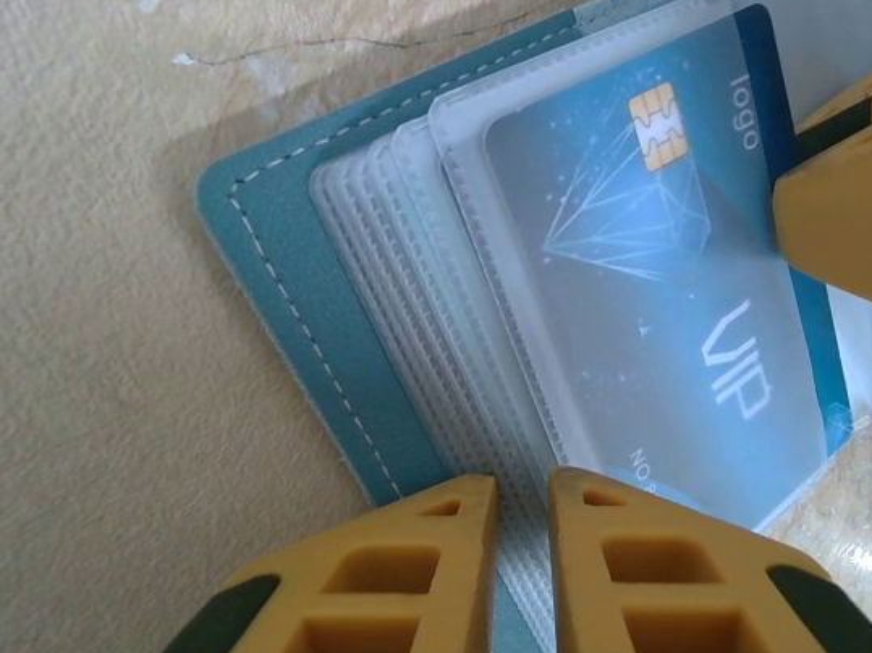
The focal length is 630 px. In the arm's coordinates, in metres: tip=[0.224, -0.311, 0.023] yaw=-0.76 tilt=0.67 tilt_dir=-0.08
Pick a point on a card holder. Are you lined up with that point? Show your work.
Card holder: pixel (283, 272)
Going straight down, the gripper lands at: (516, 497)
Error right in the picture ≈ -0.032 m
Error up in the picture ≈ 0.034 m
Picture right, in the arm's axes = (cos(yaw), sin(yaw)) = (cos(-0.76), sin(-0.76)) = (0.725, -0.689)
Picture up, in the arm's axes = (-sin(yaw), cos(yaw)) = (0.689, 0.725)
Move = error right × picture right + error up × picture up = -0.032 × (0.725, -0.689) + 0.034 × (0.689, 0.725) = (0.000, 0.047) m
Target = tip + move = (0.224, -0.311) + (0.000, 0.047) = (0.224, -0.264) m
Length of the move = √(0.000² + 0.047²) = 0.047 m
Lined up (within 0.02 m)? 0.047 ≥ 0.02, so no
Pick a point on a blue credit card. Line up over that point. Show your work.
Blue credit card: pixel (680, 304)
Going straight down, the gripper lands at: (516, 497)
Error right in the picture ≈ 0.023 m
Error up in the picture ≈ 0.029 m
Picture right, in the arm's axes = (cos(yaw), sin(yaw)) = (cos(-0.76), sin(-0.76)) = (0.725, -0.689)
Picture up, in the arm's axes = (-sin(yaw), cos(yaw)) = (0.689, 0.725)
Move = error right × picture right + error up × picture up = 0.023 × (0.725, -0.689) + 0.029 × (0.689, 0.725) = (0.037, 0.005) m
Target = tip + move = (0.224, -0.311) + (0.037, 0.005) = (0.261, -0.306) m
Length of the move = √(0.037² + 0.005²) = 0.037 m
Lined up before moving (within 0.02 m)? 0.037 ≥ 0.02, so no
